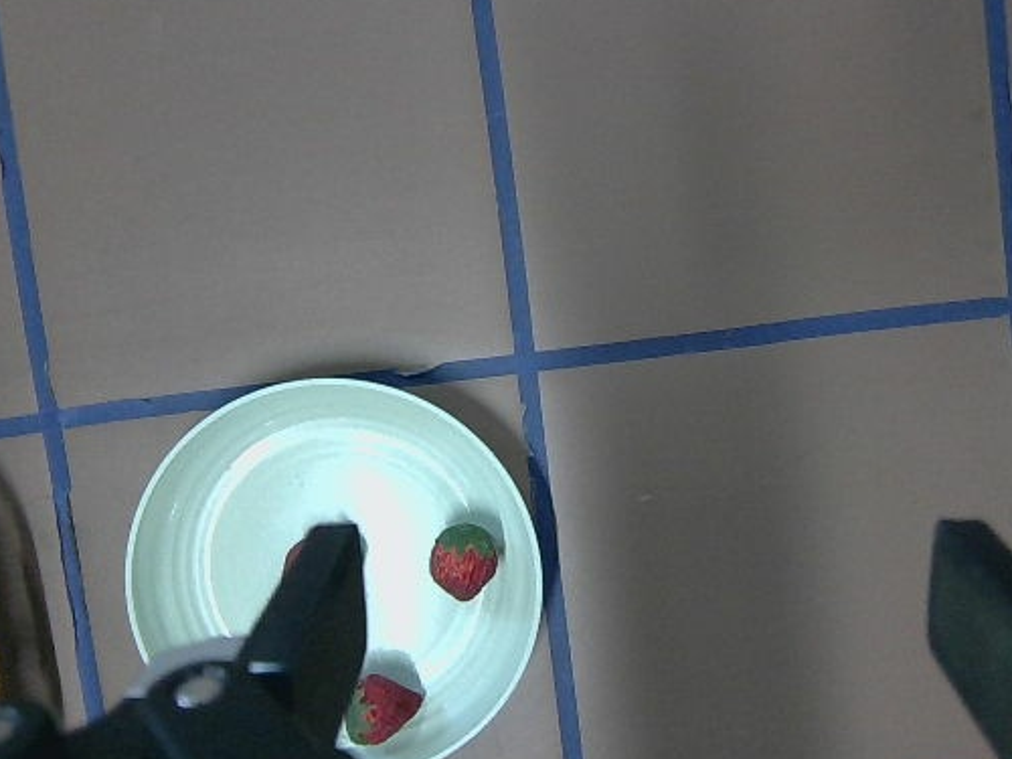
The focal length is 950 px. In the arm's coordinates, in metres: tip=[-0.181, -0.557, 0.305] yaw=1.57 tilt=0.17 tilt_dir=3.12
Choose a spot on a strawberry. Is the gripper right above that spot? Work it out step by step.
Strawberry: pixel (464, 557)
Going straight down, the gripper lands at: (614, 380)
Error right in the image ≈ -0.070 m
Error up in the image ≈ -0.079 m
Image right, in the arm's axes = (cos(yaw), sin(yaw)) = (cos(1.57), sin(1.57)) = (0.001, 1.000)
Image up, in the arm's axes = (-sin(yaw), cos(yaw)) = (-1.000, 0.001)
Move = error right × image right + error up × image up = -0.070 × (0.001, 1.000) + (-0.079) × (-1.000, 0.001) = (0.079, -0.070) m
New position = tip + move = (-0.181, -0.557) + (0.079, -0.070) = (-0.102, -0.627) m
Distance to move = √(0.079² + (-0.070)²) = 0.106 m
Lined up (within 0.02 m)? 0.106 ≥ 0.02, so no
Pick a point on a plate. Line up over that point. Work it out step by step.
Plate: pixel (298, 456)
Going straight down, the gripper lands at: (614, 380)
Error right in the image ≈ -0.153 m
Error up in the image ≈ -0.035 m
Image right, in the arm's axes = (cos(yaw), sin(yaw)) = (cos(1.57), sin(1.57)) = (0.001, 1.000)
Image up, in the arm's axes = (-sin(yaw), cos(yaw)) = (-1.000, 0.001)
Move = error right × image right + error up × image up = -0.153 × (0.001, 1.000) + (-0.035) × (-1.000, 0.001) = (0.035, -0.153) m
New position = tip + move = (-0.181, -0.557) + (0.035, -0.153) = (-0.146, -0.710) m
Distance to move = √(0.035² + (-0.153)²) = 0.157 m
Lined up before the move (within 0.02 m)? 0.157 ≥ 0.02, so no
